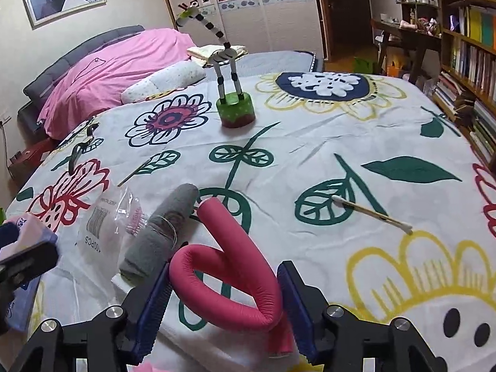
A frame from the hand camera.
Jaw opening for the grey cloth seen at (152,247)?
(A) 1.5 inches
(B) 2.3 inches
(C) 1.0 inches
C
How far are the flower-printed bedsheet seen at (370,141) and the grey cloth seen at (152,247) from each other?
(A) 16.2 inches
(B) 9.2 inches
B
